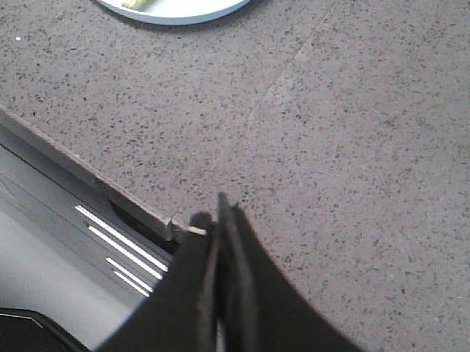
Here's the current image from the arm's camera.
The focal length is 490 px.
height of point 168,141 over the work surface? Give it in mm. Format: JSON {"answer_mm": 0}
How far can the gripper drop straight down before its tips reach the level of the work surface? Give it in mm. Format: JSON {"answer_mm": 181}
